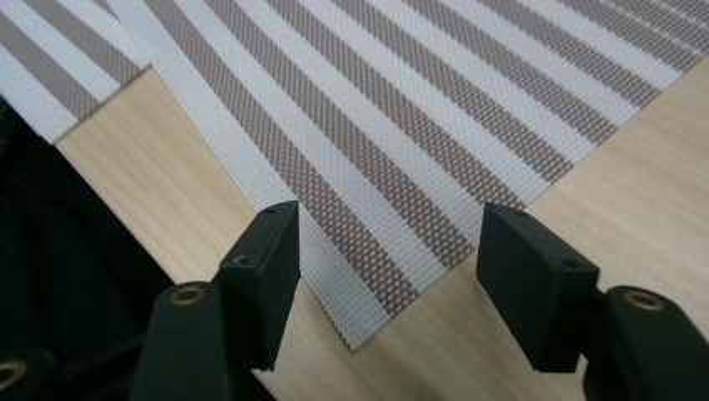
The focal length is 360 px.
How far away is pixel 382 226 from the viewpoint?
0.121 m

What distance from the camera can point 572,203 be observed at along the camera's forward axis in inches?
4.64

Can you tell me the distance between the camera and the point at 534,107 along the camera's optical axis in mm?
133

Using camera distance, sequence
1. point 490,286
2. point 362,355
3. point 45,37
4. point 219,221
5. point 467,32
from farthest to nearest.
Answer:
point 45,37, point 467,32, point 219,221, point 362,355, point 490,286

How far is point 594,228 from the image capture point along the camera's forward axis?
114 mm

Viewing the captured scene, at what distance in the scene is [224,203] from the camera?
5.15 inches

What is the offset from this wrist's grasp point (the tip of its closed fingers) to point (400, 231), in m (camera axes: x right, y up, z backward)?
(0.007, -0.004, -0.008)

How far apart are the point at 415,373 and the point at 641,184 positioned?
0.312 feet

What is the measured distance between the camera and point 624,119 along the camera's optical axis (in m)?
0.127

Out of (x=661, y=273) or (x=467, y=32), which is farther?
(x=467, y=32)

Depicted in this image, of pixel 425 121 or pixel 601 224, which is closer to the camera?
pixel 601 224

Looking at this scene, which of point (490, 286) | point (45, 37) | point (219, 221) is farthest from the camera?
point (45, 37)

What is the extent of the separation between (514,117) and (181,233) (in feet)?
0.415

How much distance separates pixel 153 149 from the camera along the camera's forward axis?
14.4 cm

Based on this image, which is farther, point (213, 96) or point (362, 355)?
point (213, 96)

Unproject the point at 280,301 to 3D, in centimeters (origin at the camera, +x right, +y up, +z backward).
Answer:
(-1.5, -2.1, -7.3)

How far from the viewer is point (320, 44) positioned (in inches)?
6.10

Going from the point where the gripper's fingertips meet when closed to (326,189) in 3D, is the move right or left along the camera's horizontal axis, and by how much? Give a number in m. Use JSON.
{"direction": "left", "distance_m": 0.018}

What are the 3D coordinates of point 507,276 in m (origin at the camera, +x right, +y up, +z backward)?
(0.033, -0.016, -0.077)

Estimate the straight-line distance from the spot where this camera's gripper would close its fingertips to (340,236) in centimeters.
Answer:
1.7

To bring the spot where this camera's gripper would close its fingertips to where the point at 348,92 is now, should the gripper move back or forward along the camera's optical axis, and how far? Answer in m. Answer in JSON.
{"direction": "forward", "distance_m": 0.032}

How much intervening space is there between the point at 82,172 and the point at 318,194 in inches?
3.77

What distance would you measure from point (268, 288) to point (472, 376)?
0.228 ft

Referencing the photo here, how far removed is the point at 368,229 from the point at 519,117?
6.9cm

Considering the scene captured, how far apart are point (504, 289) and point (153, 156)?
133 millimetres

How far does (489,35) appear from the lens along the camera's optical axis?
0.148 metres

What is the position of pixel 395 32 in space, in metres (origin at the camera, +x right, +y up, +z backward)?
(0.018, 0.071, -0.154)
